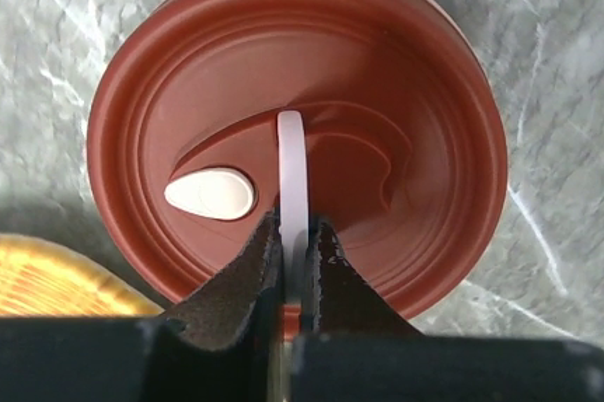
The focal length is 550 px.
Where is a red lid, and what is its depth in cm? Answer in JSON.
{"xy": [318, 34], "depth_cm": 12.9}
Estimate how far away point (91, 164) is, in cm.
14.5
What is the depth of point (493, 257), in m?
0.234
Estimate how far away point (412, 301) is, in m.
0.162
